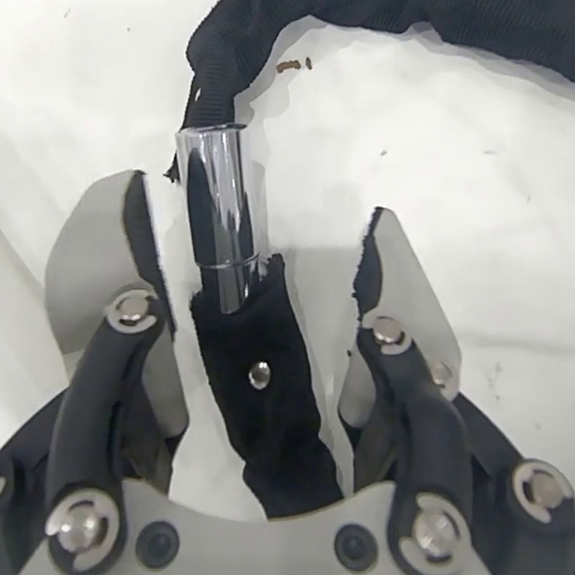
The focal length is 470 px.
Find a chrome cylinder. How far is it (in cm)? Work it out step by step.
Position in the image: (224, 215)
Endpoints: (209, 127), (240, 307)
Apparent span = √((240 - 209)² + (307 - 127)²) = 183 px
Real span ≈ 4.7 cm
Depth = focal length × real span / apparent span = 470 × 4.7 / 183 = 12.1 cm
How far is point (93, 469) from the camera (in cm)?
6.5
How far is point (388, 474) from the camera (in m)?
0.07
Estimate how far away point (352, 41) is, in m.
0.15
